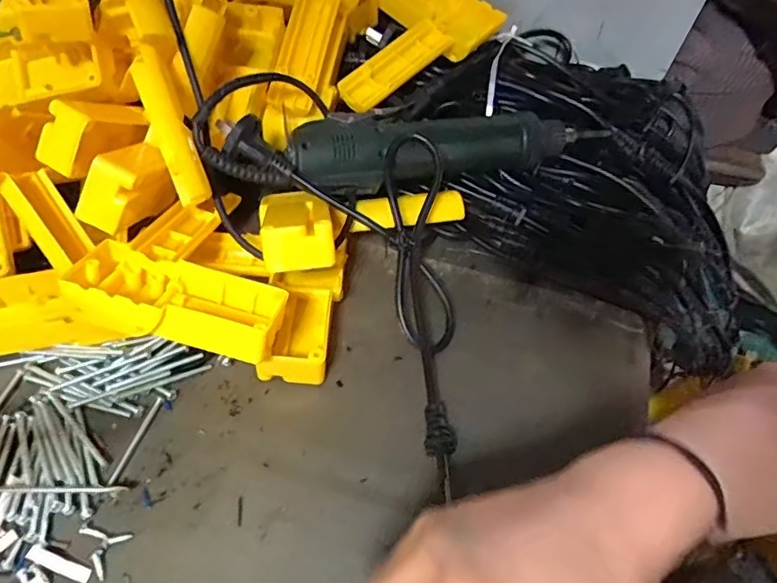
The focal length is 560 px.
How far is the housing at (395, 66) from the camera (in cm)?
43.3
